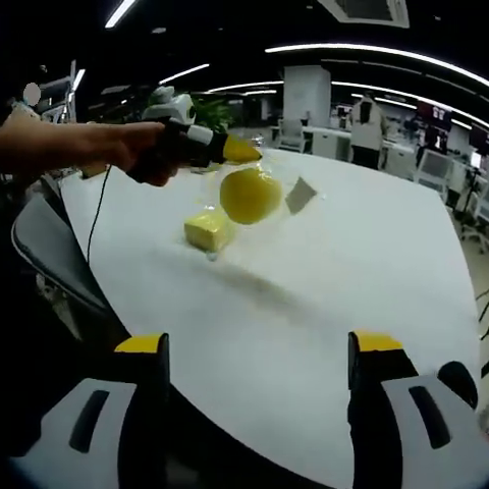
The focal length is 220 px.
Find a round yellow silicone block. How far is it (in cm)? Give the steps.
Location: (250, 194)
Edge pixels: (228, 214), (268, 175)
Apparent size = sqrt((268 - 228)**2 + (214 - 175)**2) = 56 px
True size ~ 7.2 cm
Distance = focal length * true size / apparent size = 220 * 7.2 / 56 = 28.3 cm
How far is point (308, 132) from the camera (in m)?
3.078
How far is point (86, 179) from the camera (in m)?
1.003
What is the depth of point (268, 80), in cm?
461.6
